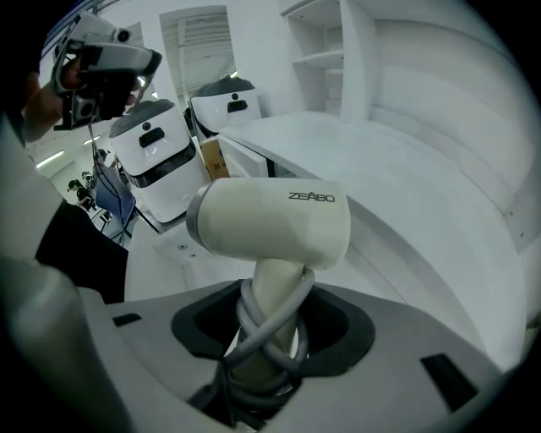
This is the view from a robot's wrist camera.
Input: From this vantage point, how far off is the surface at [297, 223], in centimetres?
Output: About 7.6 cm from the camera.
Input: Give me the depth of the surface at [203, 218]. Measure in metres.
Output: Somewhere near 0.086 m.
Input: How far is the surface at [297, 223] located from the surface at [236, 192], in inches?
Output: About 1.8 in, straight-line.
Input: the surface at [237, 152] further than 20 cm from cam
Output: yes
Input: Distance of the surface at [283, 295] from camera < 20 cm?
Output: yes
